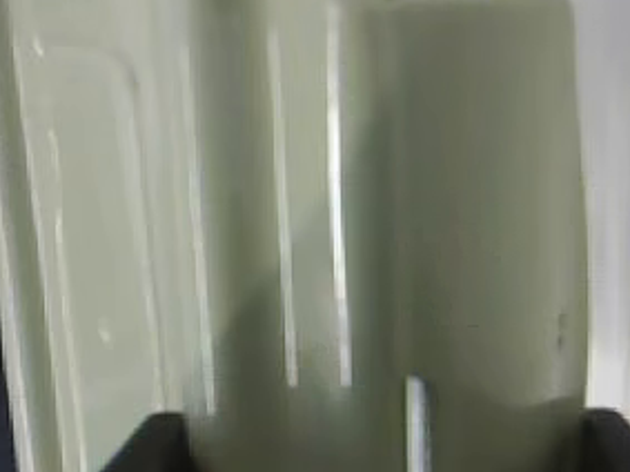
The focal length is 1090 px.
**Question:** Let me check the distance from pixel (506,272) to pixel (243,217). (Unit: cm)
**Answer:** 2.4 cm

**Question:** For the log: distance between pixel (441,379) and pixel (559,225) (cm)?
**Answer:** 1.8 cm

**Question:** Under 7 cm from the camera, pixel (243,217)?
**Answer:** No

